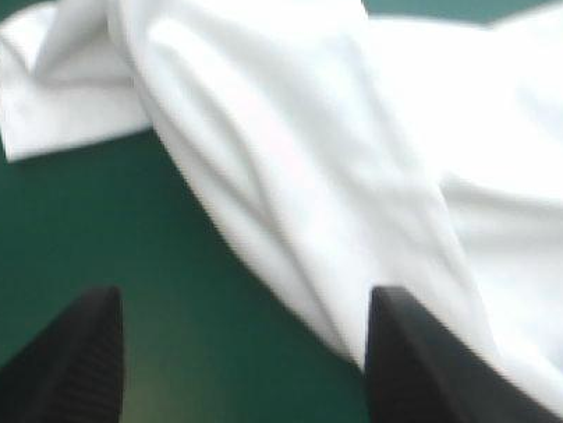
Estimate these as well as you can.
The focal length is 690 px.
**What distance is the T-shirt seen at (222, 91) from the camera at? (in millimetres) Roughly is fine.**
225

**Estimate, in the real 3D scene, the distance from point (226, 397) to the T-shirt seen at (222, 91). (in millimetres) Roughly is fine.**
114

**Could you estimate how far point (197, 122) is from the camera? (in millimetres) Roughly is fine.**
227

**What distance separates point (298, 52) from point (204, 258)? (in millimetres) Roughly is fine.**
85

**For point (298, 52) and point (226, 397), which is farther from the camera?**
point (226, 397)

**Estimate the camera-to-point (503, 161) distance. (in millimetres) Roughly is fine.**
229

